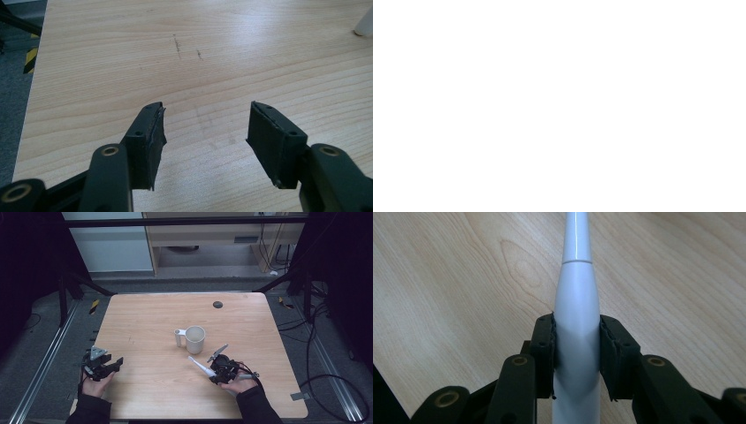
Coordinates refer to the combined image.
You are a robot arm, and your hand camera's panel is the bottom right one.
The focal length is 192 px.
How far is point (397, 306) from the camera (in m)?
0.142
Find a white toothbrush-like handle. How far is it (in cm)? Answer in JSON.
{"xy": [576, 295], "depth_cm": 9.0}
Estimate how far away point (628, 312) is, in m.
0.132
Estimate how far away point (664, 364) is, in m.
0.069
